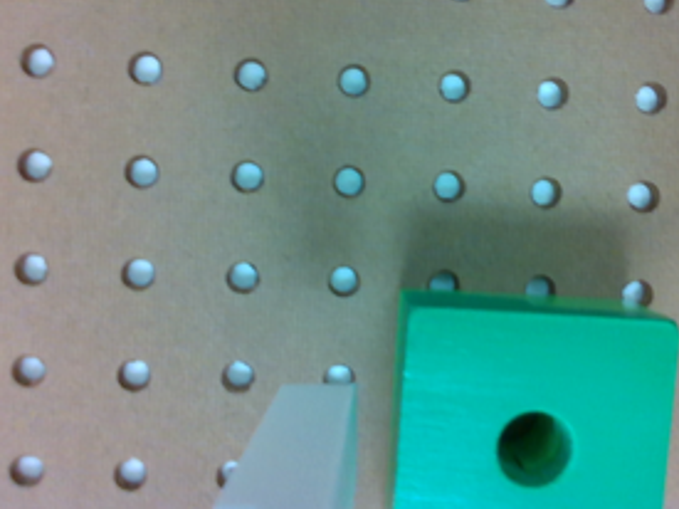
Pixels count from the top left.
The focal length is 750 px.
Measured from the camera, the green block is 164 mm away.
